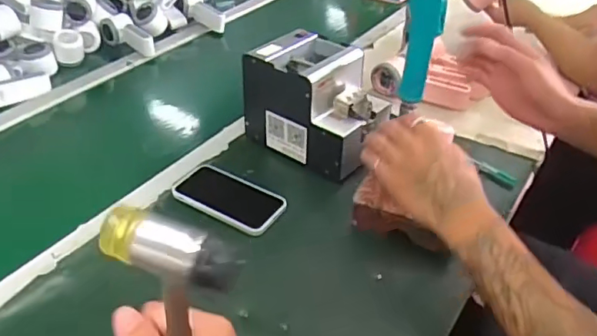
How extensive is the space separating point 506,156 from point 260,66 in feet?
1.260

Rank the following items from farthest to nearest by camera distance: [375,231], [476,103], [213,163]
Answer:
[476,103] > [213,163] > [375,231]

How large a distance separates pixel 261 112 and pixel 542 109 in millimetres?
377

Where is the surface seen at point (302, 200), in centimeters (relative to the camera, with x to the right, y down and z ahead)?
(0.6, 4.6, 75.4)

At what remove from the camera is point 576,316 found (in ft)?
1.456

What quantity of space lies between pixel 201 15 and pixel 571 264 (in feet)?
2.943

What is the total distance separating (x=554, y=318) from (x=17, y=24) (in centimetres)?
99.7

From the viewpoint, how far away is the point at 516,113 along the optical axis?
70.6 centimetres

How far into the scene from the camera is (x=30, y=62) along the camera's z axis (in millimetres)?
1010

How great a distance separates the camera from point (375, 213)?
2.207 ft

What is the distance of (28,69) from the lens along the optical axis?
1.010 m

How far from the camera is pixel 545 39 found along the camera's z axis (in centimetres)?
98.6

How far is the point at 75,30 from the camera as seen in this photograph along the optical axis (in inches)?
41.91

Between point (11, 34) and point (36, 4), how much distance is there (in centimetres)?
8.0

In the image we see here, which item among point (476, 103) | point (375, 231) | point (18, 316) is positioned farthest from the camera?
point (476, 103)

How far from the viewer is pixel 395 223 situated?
2.147 feet

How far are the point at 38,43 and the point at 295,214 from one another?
2.117ft

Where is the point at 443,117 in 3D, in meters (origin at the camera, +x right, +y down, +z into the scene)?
(0.240, -0.084, 0.894)

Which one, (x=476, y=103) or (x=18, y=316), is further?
(x=476, y=103)

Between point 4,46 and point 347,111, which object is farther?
point 4,46

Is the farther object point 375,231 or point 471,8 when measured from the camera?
point 471,8

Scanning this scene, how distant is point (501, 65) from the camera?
681 millimetres

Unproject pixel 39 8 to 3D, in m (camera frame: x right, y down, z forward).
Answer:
(-0.498, -0.305, 1.036)
